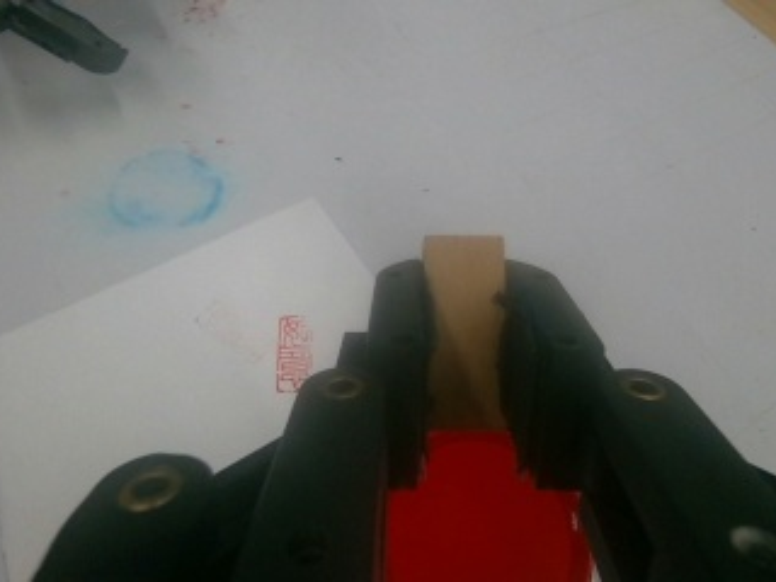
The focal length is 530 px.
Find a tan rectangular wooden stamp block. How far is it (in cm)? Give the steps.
Pixel: (464, 301)
Opposite edges: (464, 236), (464, 428)
Size in the image = 428 - 236 = 192 px
Physical size ≈ 3.5 cm
Distance from the camera = focal length * physical size / size in the image = 530 * 3.5 / 192 = 9.7 cm
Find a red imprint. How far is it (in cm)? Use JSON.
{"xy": [294, 355], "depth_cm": 20.6}
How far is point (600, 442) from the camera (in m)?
0.070
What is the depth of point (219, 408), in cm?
19.3
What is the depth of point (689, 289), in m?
0.246
